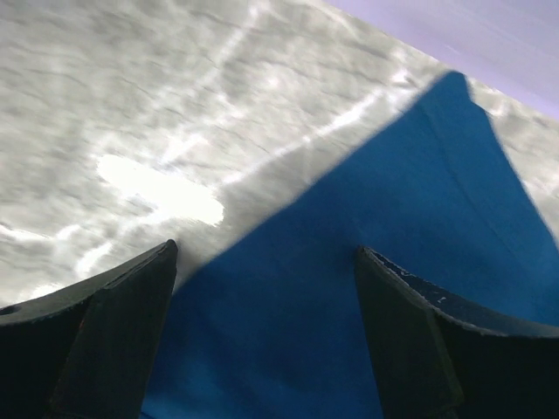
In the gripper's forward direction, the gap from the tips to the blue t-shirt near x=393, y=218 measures 0.02 meters.
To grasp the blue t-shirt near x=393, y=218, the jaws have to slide right.
